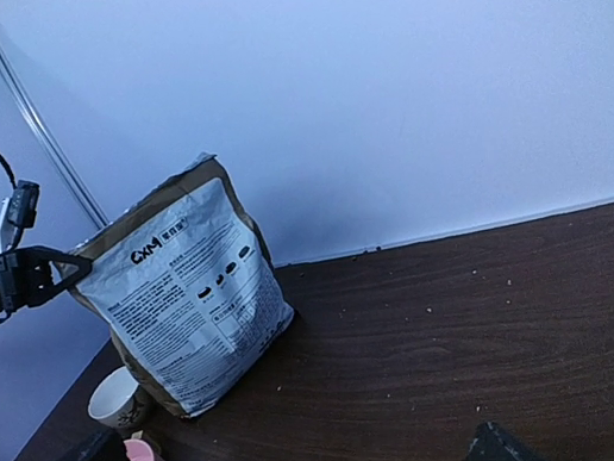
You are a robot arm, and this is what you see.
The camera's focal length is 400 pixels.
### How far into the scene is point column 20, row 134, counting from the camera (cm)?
83.2 centimeters

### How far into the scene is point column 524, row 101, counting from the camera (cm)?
49.5 centimeters

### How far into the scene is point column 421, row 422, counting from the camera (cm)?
37.2 centimeters

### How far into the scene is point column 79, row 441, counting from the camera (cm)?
58.3 centimeters

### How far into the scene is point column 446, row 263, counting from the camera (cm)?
57.0 centimeters

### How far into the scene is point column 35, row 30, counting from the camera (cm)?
71.3 centimeters

